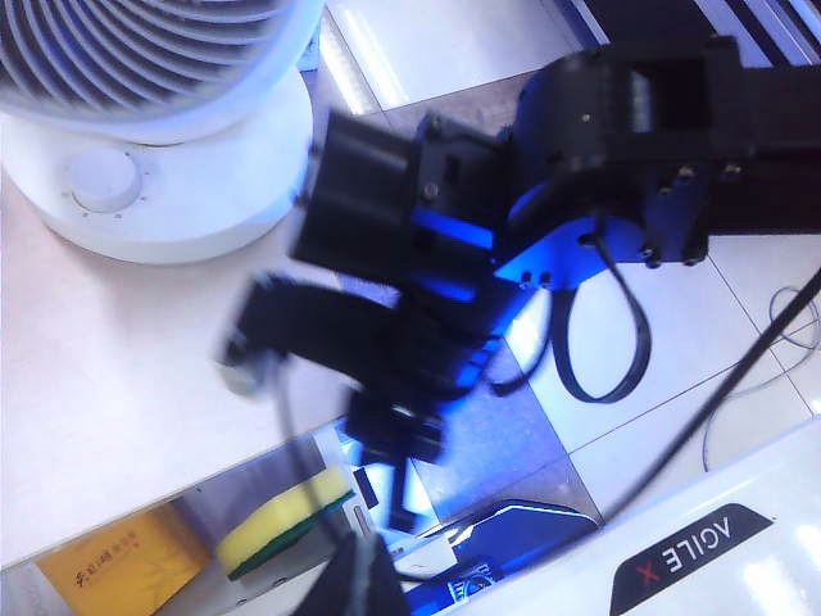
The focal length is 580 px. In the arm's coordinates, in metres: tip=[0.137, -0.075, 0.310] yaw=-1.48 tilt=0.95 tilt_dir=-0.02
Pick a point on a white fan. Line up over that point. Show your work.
White fan: pixel (167, 128)
Where the gripper would land: (329, 568)
Offset right in the picture ≈ -0.097 m
Offset up in the picture ≈ 0.192 m
Picture right, in the arm's axes = (cos(yaw), sin(yaw)) = (cos(-1.48), sin(-1.48)) = (0.091, -0.996)
Picture up, in the arm's axes = (-sin(yaw), cos(yaw)) = (0.996, 0.091)
Move = offset right × picture right + offset up × picture up = -0.097 × (0.091, -0.996) + 0.192 × (0.996, 0.091) = (0.182, 0.114) m
Goal = tip + move = (0.137, -0.075) + (0.182, 0.114) = (0.319, 0.039) m
Length of the move = √(0.182² + 0.114²) = 0.215 m
Already lined up (within 0.02 m)? 0.215 ≥ 0.02, so no
